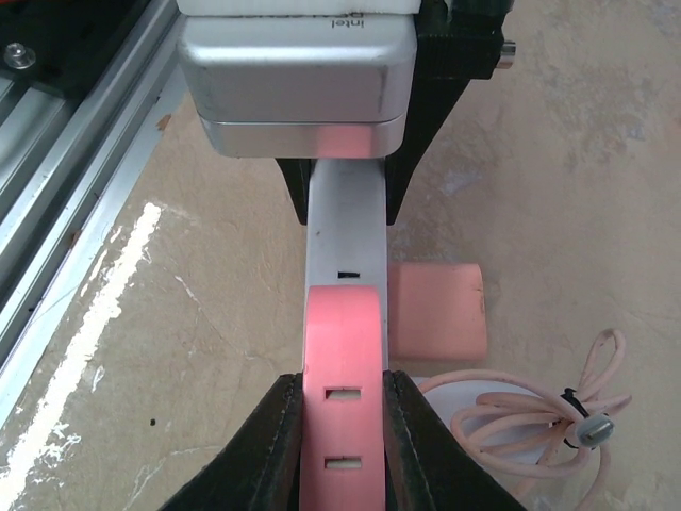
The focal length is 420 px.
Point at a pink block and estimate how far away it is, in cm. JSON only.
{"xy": [342, 455], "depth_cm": 8.3}
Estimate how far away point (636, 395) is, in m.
0.26
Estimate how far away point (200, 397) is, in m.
0.21
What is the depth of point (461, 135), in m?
0.30
